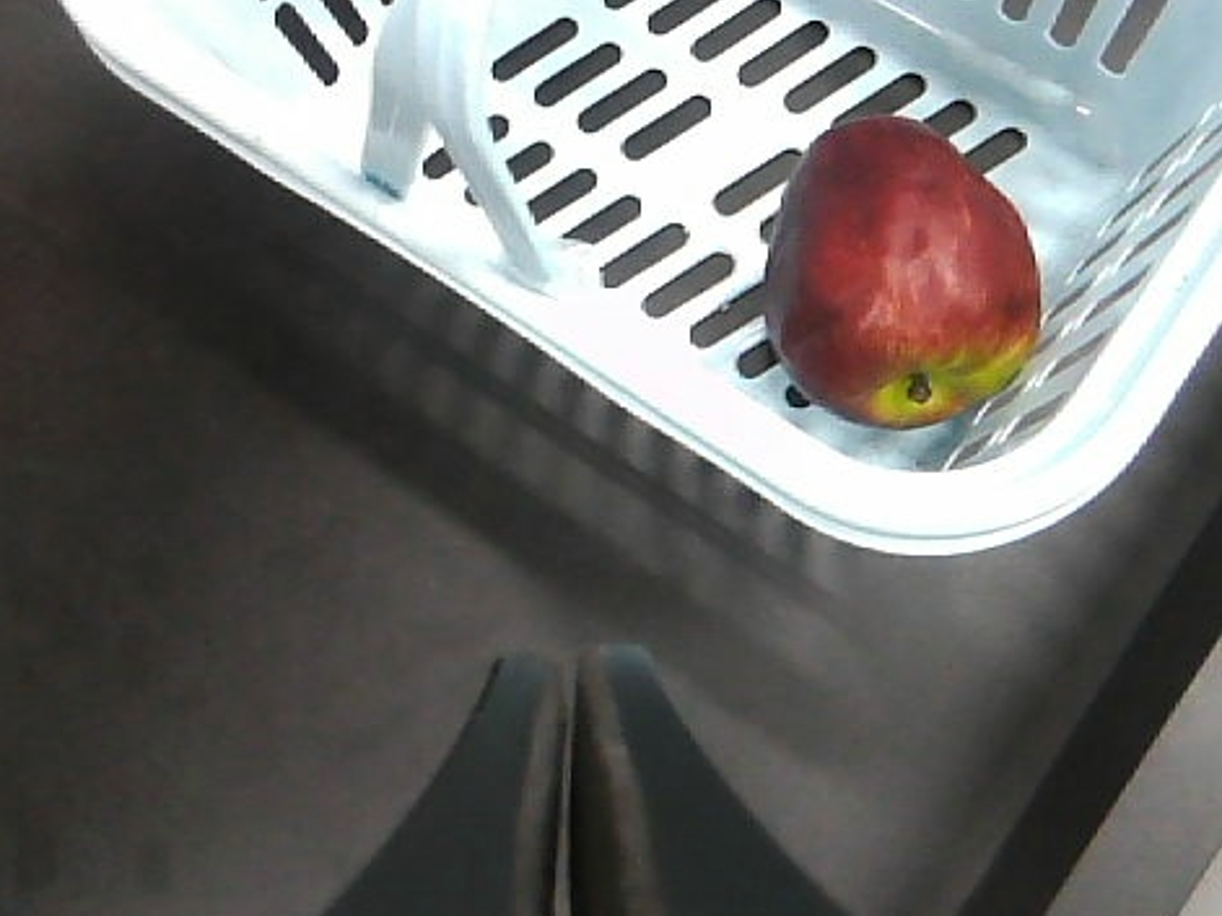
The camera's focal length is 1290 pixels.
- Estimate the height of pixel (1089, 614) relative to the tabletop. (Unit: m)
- 0.000 meters
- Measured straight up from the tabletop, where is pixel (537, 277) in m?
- 0.151 meters
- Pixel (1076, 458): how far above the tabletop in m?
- 0.139 meters
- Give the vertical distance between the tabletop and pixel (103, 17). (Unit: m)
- 0.143 meters
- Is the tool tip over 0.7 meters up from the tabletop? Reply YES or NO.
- NO
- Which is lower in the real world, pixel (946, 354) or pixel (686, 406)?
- pixel (946, 354)
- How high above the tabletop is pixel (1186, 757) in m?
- 0.049 meters
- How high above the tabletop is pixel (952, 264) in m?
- 0.075 meters
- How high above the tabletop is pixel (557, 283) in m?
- 0.148 meters
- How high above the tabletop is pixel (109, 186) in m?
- 0.000 meters
